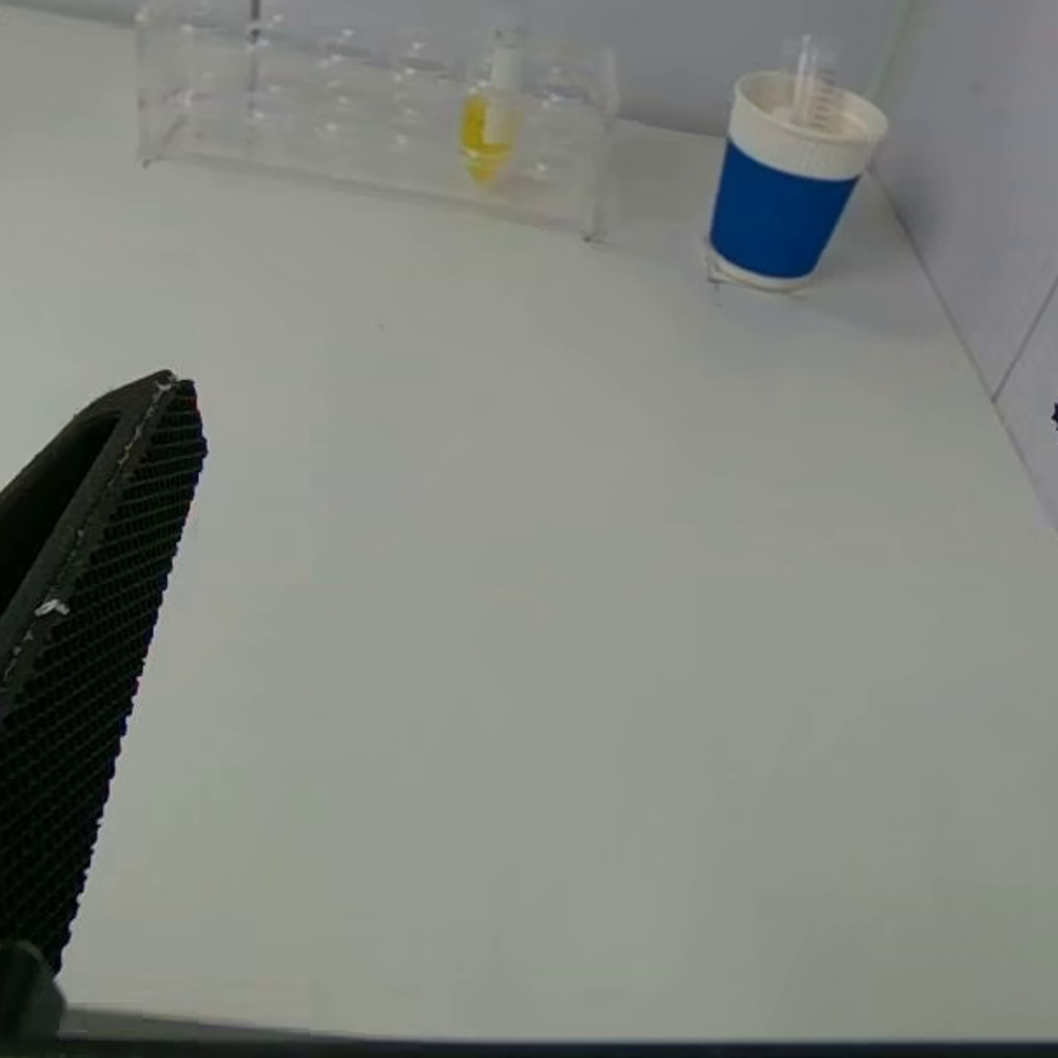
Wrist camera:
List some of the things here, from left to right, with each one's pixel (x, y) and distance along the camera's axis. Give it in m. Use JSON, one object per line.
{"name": "blue and white cup", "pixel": [785, 187], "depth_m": 0.550}
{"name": "clear test tube", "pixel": [816, 103], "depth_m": 0.563}

